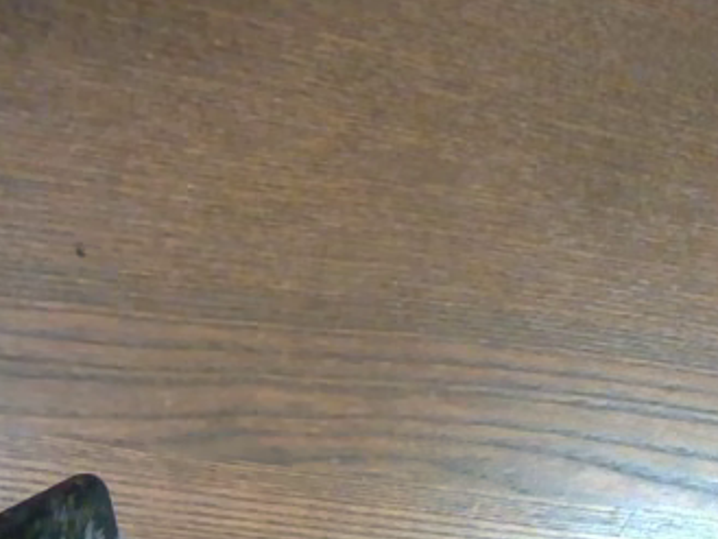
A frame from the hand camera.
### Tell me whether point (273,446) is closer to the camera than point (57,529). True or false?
false

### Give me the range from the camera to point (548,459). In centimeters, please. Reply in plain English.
That's 20.4 cm.

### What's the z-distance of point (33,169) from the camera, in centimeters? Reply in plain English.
Looks like 19.5 cm.

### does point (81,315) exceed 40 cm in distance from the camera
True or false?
false

